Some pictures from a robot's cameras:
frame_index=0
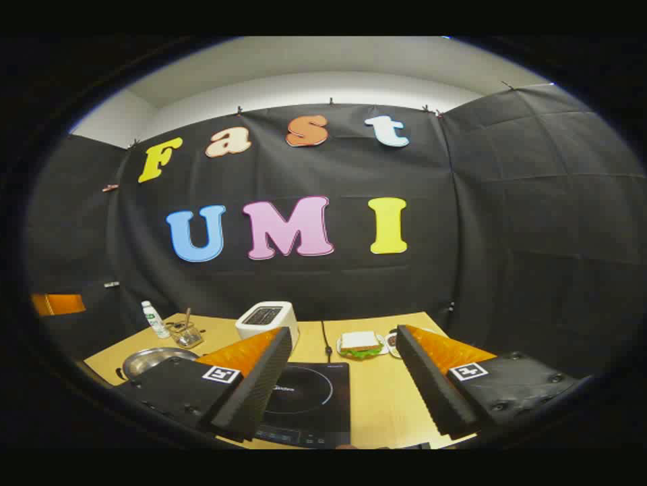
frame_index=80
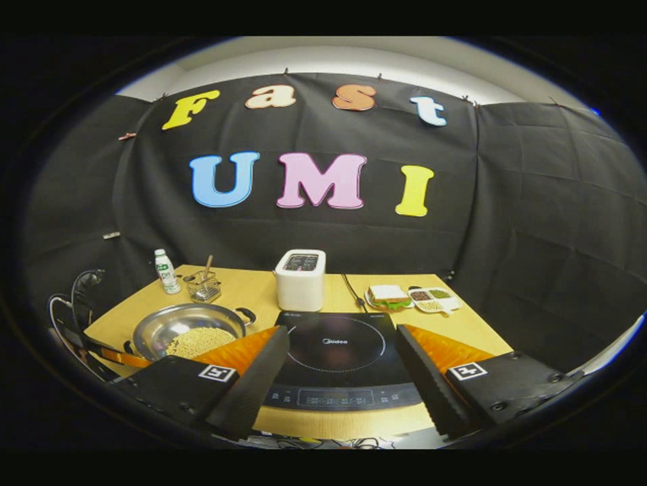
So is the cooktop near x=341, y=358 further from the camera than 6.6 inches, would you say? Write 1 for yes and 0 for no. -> 1
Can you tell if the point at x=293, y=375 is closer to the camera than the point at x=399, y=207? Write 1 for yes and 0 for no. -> 1
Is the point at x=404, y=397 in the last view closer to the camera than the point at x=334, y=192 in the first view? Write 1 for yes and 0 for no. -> 1
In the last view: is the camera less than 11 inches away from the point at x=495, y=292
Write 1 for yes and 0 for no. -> 0
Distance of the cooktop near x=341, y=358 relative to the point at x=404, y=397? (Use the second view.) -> About 6.1 inches.
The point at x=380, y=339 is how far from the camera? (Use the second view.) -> About 14.8 inches.
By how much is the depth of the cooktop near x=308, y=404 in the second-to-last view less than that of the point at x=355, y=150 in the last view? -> 19.5 inches.
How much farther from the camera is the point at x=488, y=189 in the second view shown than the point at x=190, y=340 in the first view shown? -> 7.8 inches.
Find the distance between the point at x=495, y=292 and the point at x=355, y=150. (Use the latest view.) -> About 39.8 inches.
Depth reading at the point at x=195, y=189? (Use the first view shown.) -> About 30.7 inches.
